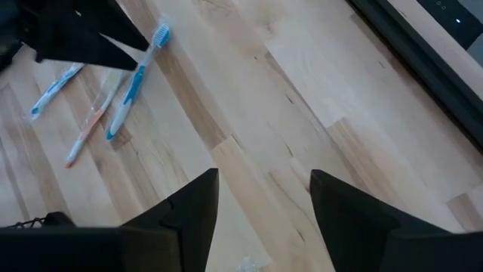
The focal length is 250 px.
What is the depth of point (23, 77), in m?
0.44
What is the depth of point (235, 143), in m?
0.30
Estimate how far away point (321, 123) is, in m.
0.27
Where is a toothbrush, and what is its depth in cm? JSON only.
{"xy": [160, 38], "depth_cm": 33.0}
